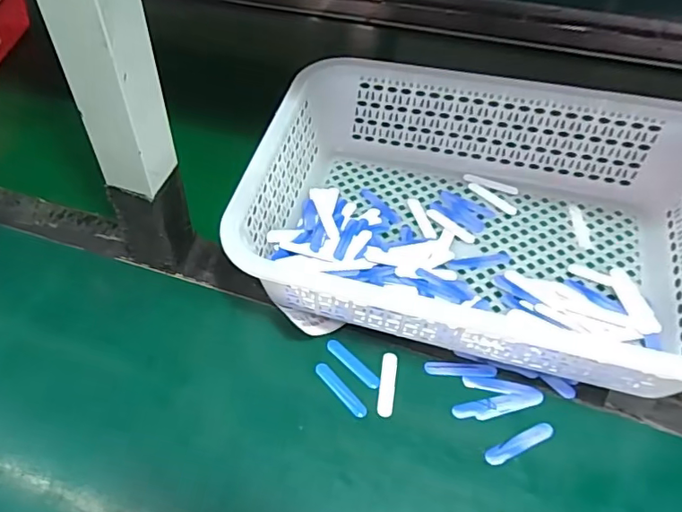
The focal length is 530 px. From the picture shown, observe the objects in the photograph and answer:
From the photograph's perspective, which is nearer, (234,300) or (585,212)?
(234,300)

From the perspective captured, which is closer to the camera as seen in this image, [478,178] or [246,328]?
[246,328]

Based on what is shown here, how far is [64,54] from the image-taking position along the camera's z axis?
12.07 inches

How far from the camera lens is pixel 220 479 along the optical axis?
0.342 m

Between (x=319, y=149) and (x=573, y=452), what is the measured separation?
338mm

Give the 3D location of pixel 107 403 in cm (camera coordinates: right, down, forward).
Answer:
(-17.7, 11.2, 37.4)

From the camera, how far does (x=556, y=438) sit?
38.4 cm

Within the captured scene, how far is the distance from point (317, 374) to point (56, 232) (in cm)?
28.3

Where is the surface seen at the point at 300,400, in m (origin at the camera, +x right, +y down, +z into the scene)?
(-0.031, 0.107, 0.385)

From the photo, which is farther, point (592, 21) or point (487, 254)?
point (592, 21)

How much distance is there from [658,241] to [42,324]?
20.51 inches

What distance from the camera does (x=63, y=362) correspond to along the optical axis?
0.390 m

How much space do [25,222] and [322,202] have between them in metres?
0.284

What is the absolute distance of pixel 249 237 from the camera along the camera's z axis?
1.325 feet

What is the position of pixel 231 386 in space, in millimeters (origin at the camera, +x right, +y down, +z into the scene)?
(-83, 100, 388)

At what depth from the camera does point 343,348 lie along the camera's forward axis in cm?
41.5

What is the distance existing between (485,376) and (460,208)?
0.171 metres

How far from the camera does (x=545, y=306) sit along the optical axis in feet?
1.466

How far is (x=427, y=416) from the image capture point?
0.387 m

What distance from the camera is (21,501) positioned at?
12.65 inches

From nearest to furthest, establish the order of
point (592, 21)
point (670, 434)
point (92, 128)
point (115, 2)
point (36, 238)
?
point (115, 2) < point (92, 128) < point (670, 434) < point (36, 238) < point (592, 21)

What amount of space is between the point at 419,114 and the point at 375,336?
227 millimetres

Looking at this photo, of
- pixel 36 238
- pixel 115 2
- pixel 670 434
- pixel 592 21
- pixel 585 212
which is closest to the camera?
pixel 115 2
